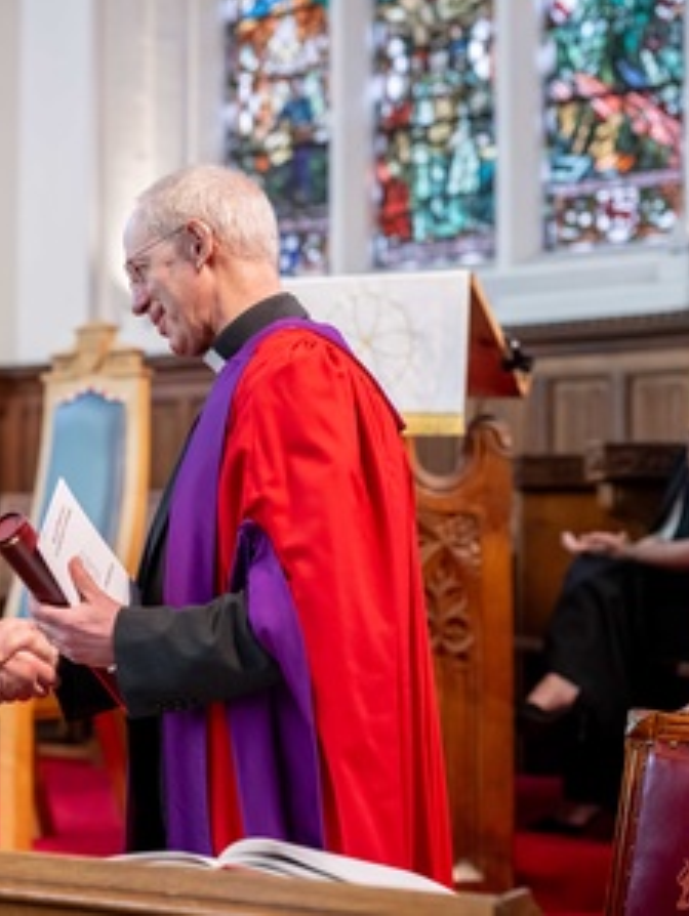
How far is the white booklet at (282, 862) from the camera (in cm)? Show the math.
Endpoints: (116, 855), (454, 892)
True size ≈ 27.1 cm
Size in the image = √((454 - 116)² + (892 - 855)²) = 340 px
Focal length ≈ 2070 px
Depth = focal length × true size / size in the image = 2070 × 27.1 / 340 = 165.0 cm
